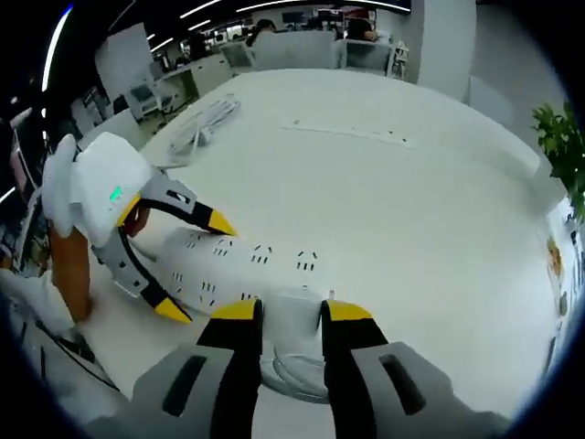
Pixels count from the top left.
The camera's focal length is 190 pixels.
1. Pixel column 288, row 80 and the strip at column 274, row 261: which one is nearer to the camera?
The strip at column 274, row 261.
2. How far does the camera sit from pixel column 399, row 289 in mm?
Around 174 mm.
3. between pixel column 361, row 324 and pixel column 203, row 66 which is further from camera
Pixel column 203, row 66.
